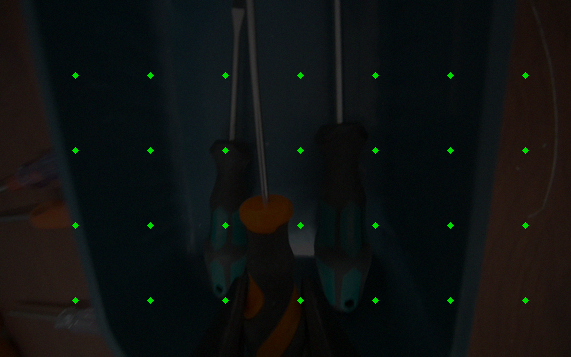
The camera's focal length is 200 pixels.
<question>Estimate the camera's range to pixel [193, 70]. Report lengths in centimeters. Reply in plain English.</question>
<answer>Seen from the camera, pixel [193, 70] lies at a depth of 13.1 centimetres.</answer>
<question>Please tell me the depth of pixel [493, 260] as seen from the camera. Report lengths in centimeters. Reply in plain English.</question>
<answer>Along the camera's viewing axis, pixel [493, 260] is 12.8 centimetres out.</answer>
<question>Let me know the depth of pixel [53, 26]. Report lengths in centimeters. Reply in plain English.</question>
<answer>The z-distance from the camera to pixel [53, 26] is 8.1 centimetres.</answer>
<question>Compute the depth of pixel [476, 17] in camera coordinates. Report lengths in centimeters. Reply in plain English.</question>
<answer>The distance from the camera to pixel [476, 17] is 6.3 centimetres.</answer>
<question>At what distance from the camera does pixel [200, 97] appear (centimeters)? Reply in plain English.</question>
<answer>The distance from the camera to pixel [200, 97] is 13.3 centimetres.</answer>
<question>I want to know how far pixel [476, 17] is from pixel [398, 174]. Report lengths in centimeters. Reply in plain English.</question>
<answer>The vector from pixel [476, 17] to pixel [398, 174] has a length of 6.8 centimetres.</answer>
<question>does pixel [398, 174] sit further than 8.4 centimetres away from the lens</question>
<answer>yes</answer>
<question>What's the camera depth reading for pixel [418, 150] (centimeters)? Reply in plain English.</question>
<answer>The distance between the lens and pixel [418, 150] is 9.6 centimetres.</answer>
